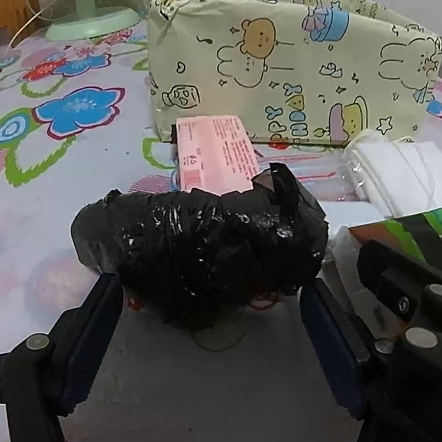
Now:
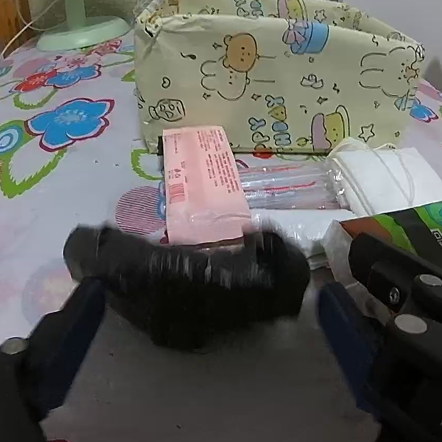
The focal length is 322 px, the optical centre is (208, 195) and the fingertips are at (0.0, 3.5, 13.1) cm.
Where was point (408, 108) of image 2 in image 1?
[426, 101]
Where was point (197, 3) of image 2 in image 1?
out of view
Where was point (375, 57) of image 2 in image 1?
[395, 47]
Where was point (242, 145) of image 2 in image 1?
[258, 135]
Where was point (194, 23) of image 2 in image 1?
[211, 7]
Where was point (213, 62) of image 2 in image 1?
[231, 47]
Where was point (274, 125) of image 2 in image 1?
[291, 114]
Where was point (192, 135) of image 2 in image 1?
[207, 123]
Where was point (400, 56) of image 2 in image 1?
[420, 47]
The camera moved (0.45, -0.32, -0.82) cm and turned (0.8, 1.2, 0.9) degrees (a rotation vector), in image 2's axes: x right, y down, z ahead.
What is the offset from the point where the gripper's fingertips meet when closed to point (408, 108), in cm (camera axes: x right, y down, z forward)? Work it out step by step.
In image 1: (426, 101)
Lens distortion: too large to triangulate
Estimated depth ≈ 20.0 cm
Right of the camera ≈ 14.9 cm
Down from the camera ≈ -6.5 cm
From the fingertips = (right, down, depth) − fingertips = (14.9, -6.5, 20.0) − (0.0, 3.5, 13.1) = (14.9, -10.0, 6.9) cm
Between the fingers? no
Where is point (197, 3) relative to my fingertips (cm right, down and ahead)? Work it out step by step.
In image 1: out of view, so can't triangulate
Estimated depth ≈ 27.6 cm
Right of the camera ≈ -1.1 cm
Down from the camera ≈ -18.9 cm
From the fingertips = (right, down, depth) − fingertips = (-1.1, -18.9, 27.6) − (0.0, 3.5, 13.1) = (-1.1, -22.4, 14.5) cm
Between the fingers? no
